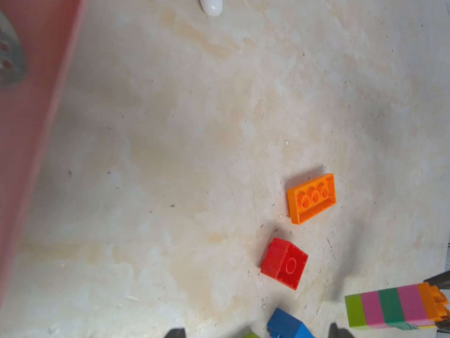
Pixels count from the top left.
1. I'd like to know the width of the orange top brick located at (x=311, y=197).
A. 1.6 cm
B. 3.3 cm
B. 3.3 cm
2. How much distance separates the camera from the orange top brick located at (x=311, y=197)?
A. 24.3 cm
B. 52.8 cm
A. 24.3 cm
